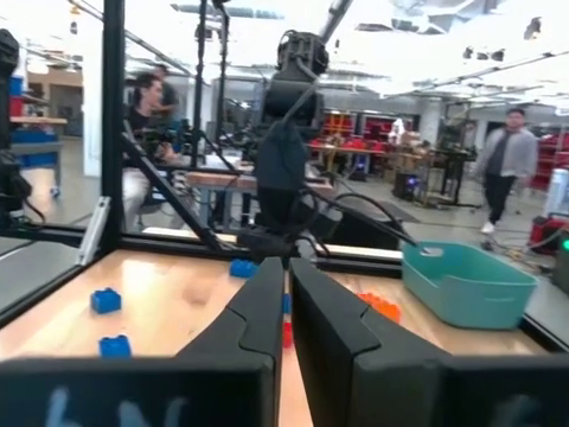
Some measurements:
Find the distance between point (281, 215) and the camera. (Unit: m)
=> approximately 0.501 m
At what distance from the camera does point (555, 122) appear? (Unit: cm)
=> approximately 542.5 cm
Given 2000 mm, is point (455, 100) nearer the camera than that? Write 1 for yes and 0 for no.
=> 0
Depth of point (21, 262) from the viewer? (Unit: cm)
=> approximately 299.4 cm
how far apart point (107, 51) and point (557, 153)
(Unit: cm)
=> approximately 588.9 cm
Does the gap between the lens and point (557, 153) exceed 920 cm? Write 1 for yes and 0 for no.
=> 0
